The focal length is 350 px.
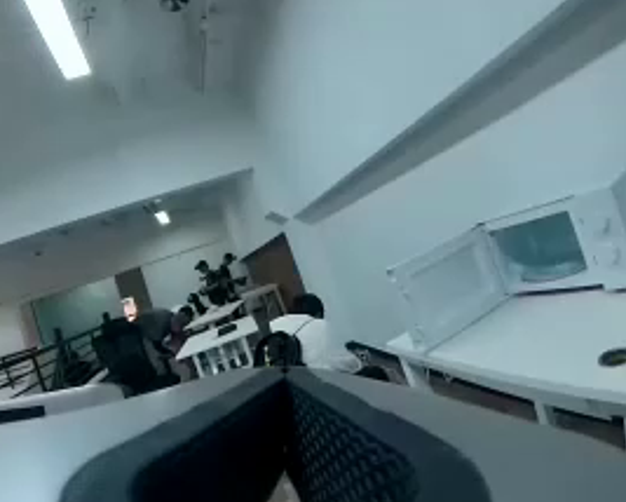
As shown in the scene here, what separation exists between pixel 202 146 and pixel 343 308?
2240mm

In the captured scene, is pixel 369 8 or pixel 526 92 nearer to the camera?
pixel 526 92

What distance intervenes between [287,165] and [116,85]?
185.4 cm

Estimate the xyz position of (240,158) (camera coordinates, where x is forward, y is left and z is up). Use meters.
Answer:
(3.576, 0.764, 0.965)

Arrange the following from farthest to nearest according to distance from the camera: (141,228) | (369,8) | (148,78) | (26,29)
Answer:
(141,228) > (148,78) > (26,29) > (369,8)

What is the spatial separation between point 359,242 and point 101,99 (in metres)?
3.02

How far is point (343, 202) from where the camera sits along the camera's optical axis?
282.3 centimetres

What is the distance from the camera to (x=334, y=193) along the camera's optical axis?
2.75 m

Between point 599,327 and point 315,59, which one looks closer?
point 599,327

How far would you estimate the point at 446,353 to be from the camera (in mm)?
906

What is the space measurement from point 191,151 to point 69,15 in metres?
1.95

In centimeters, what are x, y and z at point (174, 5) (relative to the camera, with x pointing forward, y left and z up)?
(184.7, 89.1, 155.8)

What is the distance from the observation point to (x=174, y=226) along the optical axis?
479.5cm

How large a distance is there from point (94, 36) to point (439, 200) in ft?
9.32

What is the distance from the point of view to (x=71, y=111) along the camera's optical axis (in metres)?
3.05

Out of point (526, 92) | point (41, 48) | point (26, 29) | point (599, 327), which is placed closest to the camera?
point (599, 327)

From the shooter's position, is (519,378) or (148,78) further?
(148,78)

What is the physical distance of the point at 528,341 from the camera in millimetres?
758

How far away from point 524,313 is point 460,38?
3.042 ft

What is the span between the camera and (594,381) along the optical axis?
1.648ft

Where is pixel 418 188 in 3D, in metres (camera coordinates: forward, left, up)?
(1.895, -0.584, 0.333)

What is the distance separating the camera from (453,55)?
1.12 metres

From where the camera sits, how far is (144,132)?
3286 millimetres
